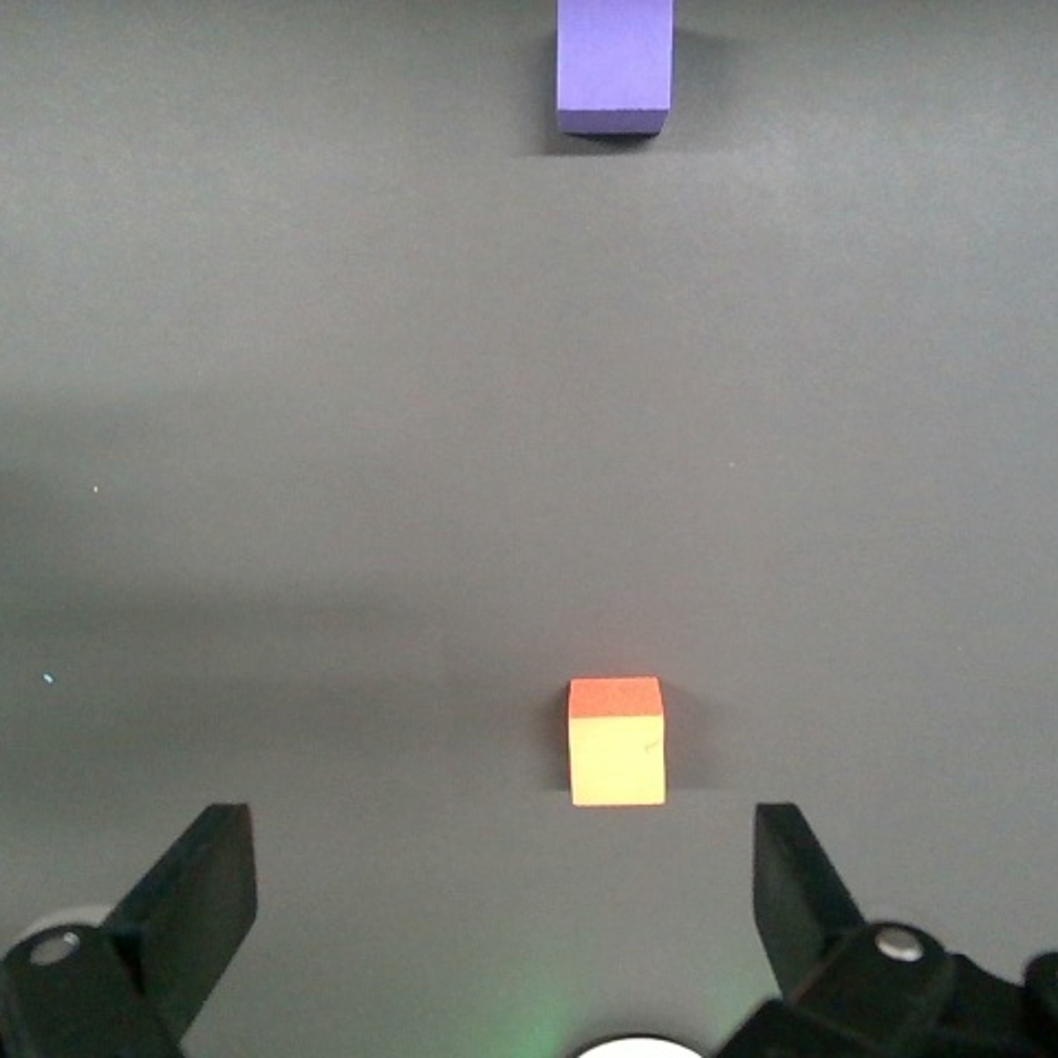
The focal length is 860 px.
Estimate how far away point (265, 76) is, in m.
0.517
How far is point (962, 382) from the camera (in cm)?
53.4
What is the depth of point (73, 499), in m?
0.586
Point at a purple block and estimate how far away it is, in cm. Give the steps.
Pixel: (613, 42)
Opposite edges: (558, 67), (671, 67)
Size in the image = 671 - 558 = 113 px
Real size ≈ 6.0 cm
Depth = focal length · real size / size in the image = 860 · 6.0 / 113 = 45.7 cm
